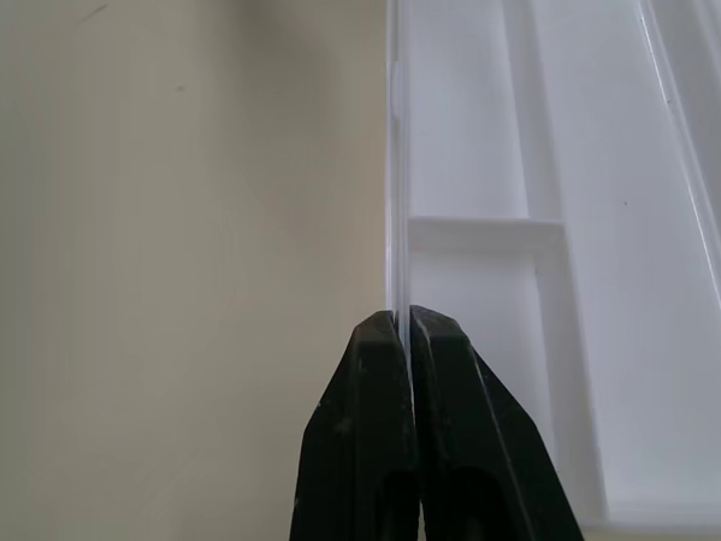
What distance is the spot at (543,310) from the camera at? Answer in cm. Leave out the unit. 12.4
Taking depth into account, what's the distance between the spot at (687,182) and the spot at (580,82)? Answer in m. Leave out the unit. 0.044
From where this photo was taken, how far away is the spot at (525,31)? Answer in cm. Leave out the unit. 15.7
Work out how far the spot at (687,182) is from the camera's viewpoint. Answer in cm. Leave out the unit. 13.7
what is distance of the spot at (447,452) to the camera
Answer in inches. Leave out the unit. 2.3
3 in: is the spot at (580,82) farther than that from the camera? Yep.
